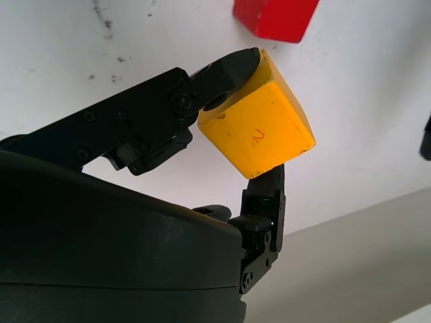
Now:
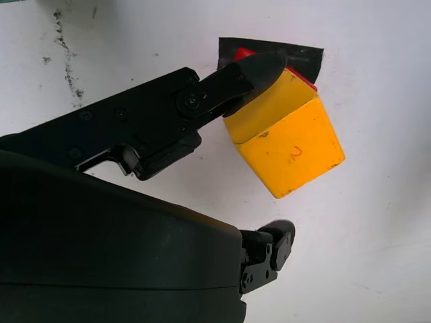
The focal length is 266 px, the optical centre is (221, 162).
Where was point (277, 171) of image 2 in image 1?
moved
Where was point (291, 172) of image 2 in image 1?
moved
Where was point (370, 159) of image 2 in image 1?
[366, 51]
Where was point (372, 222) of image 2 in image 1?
[368, 112]
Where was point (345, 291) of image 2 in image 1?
[345, 179]
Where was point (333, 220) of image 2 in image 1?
[334, 115]
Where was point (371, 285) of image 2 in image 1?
[366, 171]
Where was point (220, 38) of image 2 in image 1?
out of view
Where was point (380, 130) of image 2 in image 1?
[375, 20]
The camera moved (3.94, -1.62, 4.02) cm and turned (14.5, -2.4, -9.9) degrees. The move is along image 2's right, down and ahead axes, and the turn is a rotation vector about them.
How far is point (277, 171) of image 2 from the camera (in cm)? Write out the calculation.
Same point in image 1: it moved, so can't triangulate
Depth ≈ 14.2 cm
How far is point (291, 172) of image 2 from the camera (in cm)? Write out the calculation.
Same point in image 1: it moved, so can't triangulate
Depth ≈ 14.5 cm
